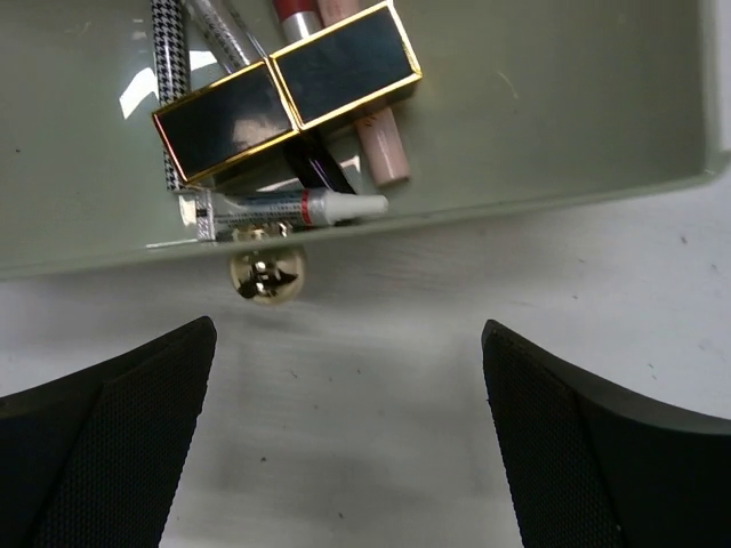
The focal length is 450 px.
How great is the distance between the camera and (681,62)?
3.96 inches

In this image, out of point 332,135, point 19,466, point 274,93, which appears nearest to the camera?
point 19,466

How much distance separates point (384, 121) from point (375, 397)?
0.332ft

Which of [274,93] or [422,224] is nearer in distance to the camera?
[274,93]

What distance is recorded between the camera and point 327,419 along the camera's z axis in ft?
0.566

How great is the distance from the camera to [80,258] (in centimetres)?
16.8

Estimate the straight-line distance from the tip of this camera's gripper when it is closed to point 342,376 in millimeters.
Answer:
31

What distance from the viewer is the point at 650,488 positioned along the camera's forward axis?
2.49 inches

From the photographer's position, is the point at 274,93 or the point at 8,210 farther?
the point at 8,210

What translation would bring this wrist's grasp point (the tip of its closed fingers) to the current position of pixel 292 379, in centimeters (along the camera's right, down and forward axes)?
(-2.2, 2.1, 2.3)

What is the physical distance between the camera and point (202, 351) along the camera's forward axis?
0.458 feet

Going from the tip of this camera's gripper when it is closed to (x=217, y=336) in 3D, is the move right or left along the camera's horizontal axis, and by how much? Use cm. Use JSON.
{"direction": "left", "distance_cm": 5.0}

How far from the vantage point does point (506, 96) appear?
17.1cm

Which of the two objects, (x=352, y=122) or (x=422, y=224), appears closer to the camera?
(x=352, y=122)

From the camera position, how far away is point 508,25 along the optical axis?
0.170 metres

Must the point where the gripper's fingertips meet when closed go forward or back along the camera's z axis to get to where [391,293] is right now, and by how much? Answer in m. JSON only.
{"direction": "forward", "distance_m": 0.024}

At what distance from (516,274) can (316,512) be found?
121 millimetres

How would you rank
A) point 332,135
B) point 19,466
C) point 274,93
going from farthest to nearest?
point 332,135
point 274,93
point 19,466

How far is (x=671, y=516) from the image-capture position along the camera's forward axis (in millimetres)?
62

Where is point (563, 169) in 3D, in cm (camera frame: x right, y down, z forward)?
(7.7, -4.3, 17.3)

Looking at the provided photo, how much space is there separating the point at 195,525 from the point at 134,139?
0.492ft

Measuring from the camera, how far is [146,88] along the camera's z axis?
168mm

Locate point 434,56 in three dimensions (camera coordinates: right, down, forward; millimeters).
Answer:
(26, -86, 170)

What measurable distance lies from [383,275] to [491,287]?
0.043 m

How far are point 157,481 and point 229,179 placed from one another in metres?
0.099

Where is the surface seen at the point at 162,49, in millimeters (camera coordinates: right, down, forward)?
(-71, -81, 155)
